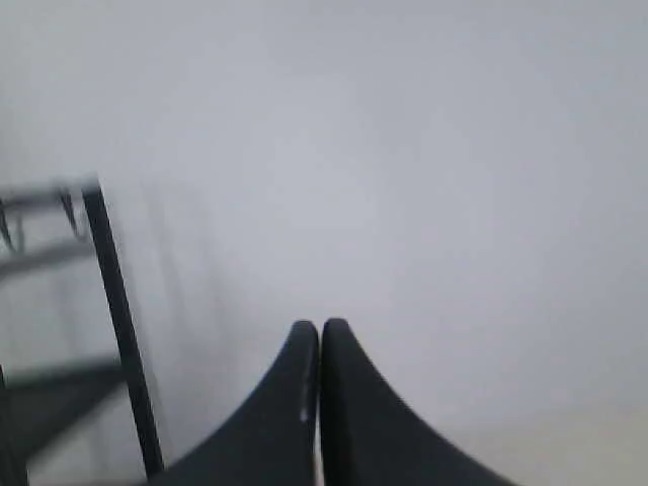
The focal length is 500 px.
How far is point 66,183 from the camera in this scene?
0.746m

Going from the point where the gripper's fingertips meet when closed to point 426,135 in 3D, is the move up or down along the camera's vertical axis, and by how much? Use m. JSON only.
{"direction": "up", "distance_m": 0.146}

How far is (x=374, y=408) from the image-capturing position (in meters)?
0.078

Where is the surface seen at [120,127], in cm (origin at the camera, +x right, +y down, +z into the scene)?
(-29.0, -13.6, 72.2)

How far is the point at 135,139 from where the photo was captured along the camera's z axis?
0.720 m

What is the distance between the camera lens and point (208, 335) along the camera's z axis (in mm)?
730

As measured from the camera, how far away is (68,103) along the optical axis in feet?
2.404

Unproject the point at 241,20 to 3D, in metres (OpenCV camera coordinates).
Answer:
(-0.109, -0.270, 0.674)

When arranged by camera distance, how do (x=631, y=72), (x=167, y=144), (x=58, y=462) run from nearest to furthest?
1. (x=631, y=72)
2. (x=167, y=144)
3. (x=58, y=462)

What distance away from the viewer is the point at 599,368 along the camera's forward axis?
0.639 m

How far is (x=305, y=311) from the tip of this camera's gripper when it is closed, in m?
0.587

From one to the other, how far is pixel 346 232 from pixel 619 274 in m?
0.347

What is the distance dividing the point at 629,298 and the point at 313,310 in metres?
0.404

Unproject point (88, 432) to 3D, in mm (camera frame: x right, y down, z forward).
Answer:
(-367, 331, 790)

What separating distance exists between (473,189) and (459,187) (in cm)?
1.8

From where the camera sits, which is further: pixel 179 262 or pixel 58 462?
pixel 58 462

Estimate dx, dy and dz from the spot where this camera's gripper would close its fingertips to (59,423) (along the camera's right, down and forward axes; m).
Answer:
(-0.277, 0.181, 0.411)

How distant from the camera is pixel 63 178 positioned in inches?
29.52

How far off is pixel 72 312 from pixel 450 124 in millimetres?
624

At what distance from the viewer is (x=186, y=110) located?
701 mm

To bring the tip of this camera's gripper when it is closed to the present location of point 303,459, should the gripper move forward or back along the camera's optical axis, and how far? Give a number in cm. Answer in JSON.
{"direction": "back", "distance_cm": 5.6}

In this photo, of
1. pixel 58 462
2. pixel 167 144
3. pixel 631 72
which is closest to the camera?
pixel 631 72

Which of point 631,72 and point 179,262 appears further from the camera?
point 179,262

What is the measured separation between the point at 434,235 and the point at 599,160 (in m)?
0.217

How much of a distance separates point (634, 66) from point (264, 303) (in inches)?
21.81

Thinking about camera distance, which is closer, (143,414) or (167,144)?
(143,414)

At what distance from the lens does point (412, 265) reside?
67.0cm
